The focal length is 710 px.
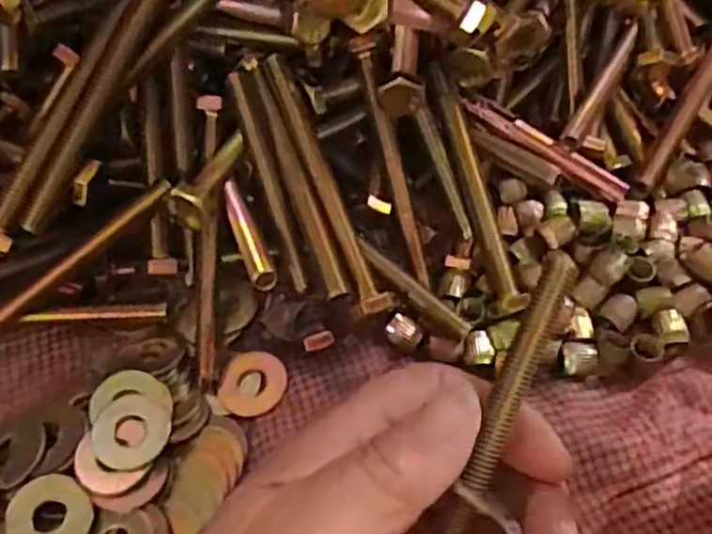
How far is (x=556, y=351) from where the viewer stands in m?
0.251

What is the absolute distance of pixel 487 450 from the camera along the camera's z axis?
19.0cm

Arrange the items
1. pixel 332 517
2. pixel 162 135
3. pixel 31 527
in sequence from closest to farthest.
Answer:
pixel 332 517, pixel 31 527, pixel 162 135

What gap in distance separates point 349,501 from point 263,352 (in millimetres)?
109

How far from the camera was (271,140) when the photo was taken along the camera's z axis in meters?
0.263

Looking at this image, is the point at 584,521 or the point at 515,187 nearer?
the point at 584,521

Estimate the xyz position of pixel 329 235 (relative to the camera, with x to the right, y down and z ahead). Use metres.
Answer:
(-0.010, -0.011, 0.253)

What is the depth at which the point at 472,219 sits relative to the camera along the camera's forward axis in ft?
0.893

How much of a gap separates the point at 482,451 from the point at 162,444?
0.103m

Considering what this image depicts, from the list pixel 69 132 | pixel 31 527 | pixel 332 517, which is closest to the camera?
pixel 332 517

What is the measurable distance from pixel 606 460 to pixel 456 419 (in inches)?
3.41

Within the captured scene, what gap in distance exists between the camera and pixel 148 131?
260 millimetres

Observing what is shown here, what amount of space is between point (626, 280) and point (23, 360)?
0.223 m

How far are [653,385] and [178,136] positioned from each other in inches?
7.60

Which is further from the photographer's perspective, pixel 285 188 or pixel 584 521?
pixel 285 188

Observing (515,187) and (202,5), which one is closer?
(202,5)

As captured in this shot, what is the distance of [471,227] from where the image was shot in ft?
0.895

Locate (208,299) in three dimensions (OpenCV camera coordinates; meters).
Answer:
(-0.053, 0.012, 0.256)

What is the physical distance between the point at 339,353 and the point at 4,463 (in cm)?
11.6

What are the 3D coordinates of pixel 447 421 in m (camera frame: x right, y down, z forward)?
(0.022, 0.037, 0.168)

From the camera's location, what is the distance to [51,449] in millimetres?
231

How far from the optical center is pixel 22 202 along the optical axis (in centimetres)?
23.7

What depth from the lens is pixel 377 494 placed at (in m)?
0.157
